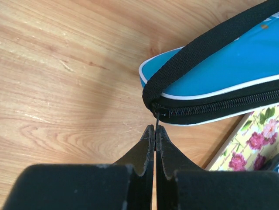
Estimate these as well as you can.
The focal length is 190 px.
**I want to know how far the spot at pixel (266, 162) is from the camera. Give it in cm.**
The spot at pixel (266, 162) sits about 29.1 cm away.

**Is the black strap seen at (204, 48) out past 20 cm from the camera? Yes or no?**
no

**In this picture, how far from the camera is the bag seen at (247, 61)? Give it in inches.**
It's 6.2 in away.

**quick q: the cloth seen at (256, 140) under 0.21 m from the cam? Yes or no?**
no

